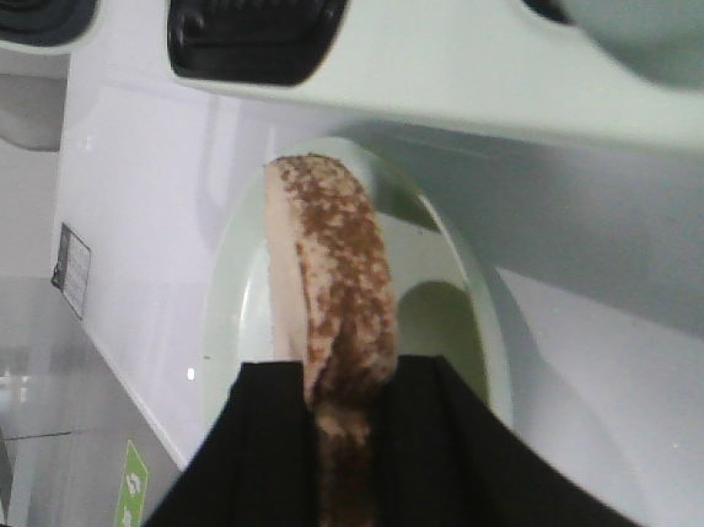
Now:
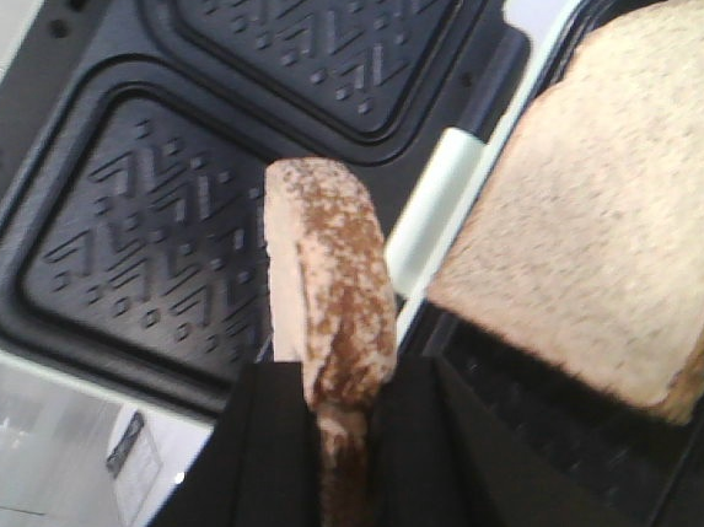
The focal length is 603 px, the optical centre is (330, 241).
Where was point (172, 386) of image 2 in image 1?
out of view
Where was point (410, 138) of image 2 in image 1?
out of view
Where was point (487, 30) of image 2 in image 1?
out of view
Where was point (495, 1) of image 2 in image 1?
out of view
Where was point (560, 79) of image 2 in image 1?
out of view
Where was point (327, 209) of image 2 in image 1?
moved
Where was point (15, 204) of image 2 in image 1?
out of view
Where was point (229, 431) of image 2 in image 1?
on the gripper
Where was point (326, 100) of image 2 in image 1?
out of view
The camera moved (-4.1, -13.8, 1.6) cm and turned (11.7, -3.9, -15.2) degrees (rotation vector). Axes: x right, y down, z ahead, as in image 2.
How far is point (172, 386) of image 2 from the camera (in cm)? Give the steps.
Same point in image 1: out of view, so can't triangulate
Depth by eye ≈ 25.3 cm
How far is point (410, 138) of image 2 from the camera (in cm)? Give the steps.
Same point in image 1: out of view, so can't triangulate
Depth by eye ≈ 27.5 cm
